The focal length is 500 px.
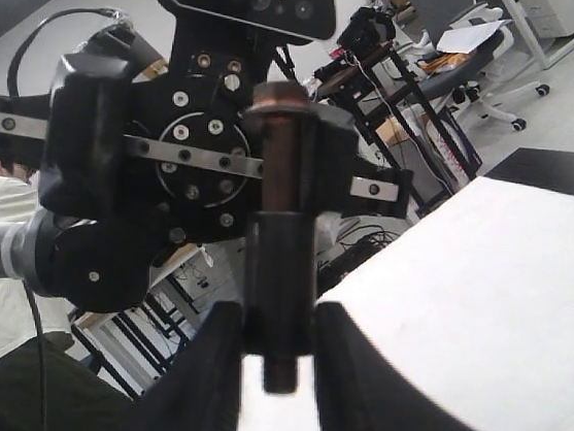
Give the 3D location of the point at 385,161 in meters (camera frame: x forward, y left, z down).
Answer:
(2.087, -0.410, -0.225)

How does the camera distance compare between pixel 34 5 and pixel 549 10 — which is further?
pixel 34 5

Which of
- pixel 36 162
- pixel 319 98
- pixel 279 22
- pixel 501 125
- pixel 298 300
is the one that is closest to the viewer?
pixel 298 300

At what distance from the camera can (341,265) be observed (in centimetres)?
213.9

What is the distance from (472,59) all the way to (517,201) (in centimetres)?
231.7

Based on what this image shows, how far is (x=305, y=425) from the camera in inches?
20.67

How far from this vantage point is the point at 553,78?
293.7cm

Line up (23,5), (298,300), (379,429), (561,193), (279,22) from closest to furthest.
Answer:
(379,429) < (298,300) < (279,22) < (561,193) < (23,5)

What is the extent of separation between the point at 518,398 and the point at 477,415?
0.03 metres

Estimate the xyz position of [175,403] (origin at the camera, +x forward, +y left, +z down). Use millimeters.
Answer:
(75, 16, 28)

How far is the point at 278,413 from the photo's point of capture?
0.57 meters

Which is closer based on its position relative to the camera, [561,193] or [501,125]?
[561,193]

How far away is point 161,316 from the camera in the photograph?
3307 mm

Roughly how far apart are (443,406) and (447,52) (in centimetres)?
278.1

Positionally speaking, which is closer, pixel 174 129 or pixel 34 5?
pixel 174 129

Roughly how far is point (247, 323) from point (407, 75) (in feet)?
6.67

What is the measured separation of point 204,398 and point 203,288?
3.86m

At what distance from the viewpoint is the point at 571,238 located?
1.647 feet

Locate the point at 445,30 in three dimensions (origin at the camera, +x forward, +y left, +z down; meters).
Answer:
(2.958, -0.933, -1.089)

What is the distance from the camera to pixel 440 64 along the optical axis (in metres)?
2.88

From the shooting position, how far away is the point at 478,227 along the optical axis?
2.067 ft

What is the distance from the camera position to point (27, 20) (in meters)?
4.69

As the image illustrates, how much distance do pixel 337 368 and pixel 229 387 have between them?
20 millimetres
